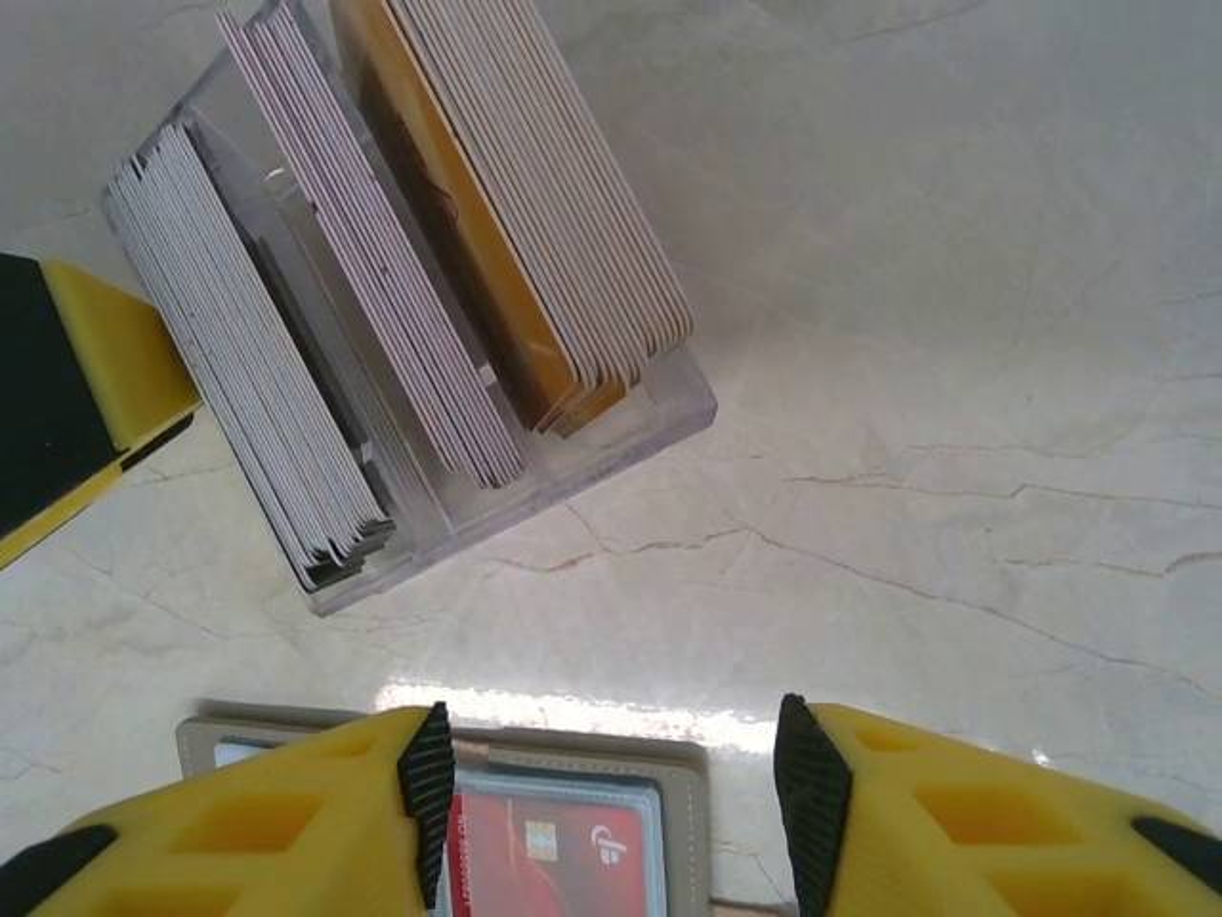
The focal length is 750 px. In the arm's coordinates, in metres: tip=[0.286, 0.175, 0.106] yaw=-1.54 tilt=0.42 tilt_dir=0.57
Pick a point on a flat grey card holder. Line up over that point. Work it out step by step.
Flat grey card holder: at (571, 749)
Spot straight below the gripper: (698, 563)
Error right in the picture ≈ -0.035 m
Error up in the picture ≈ -0.054 m
Picture right, in the arm's axes = (cos(yaw), sin(yaw)) = (cos(-1.54), sin(-1.54)) = (0.031, -1.000)
Picture up, in the arm's axes = (-sin(yaw), cos(yaw)) = (1.000, 0.031)
Move = error right × picture right + error up × picture up = -0.035 × (0.031, -1.000) + (-0.054) × (1.000, 0.031) = (-0.055, 0.033) m
New position = tip + move = (0.286, 0.175) + (-0.055, 0.033) = (0.231, 0.208) m
Length of the move = √((-0.055)² + 0.033²) = 0.064 m
Lined up before the move (within 0.02 m)? 0.064 ≥ 0.02, so no
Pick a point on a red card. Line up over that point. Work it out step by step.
Red card: at (552, 849)
Spot straight below the gripper: (698, 563)
Error right in the picture ≈ -0.037 m
Error up in the picture ≈ -0.077 m
Picture right, in the arm's axes = (cos(yaw), sin(yaw)) = (cos(-1.54), sin(-1.54)) = (0.031, -1.000)
Picture up, in the arm's axes = (-sin(yaw), cos(yaw)) = (1.000, 0.031)
Move = error right × picture right + error up × picture up = -0.037 × (0.031, -1.000) + (-0.077) × (1.000, 0.031) = (-0.078, 0.035) m
New position = tip + move = (0.286, 0.175) + (-0.078, 0.035) = (0.208, 0.210) m
Length of the move = √((-0.078)² + 0.035²) = 0.085 m
Lined up before the move (within 0.02 m)? 0.085 ≥ 0.02, so no
